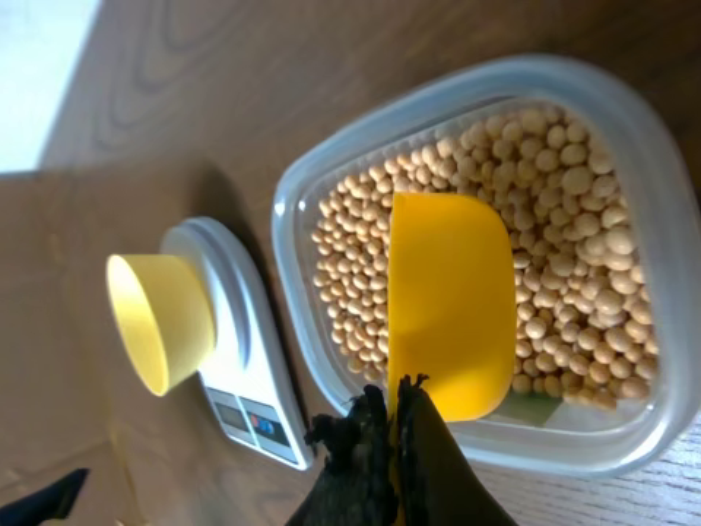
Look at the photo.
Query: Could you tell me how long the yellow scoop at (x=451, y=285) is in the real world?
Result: Around 2.3 in.
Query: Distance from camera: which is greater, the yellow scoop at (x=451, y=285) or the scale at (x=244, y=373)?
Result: The scale.
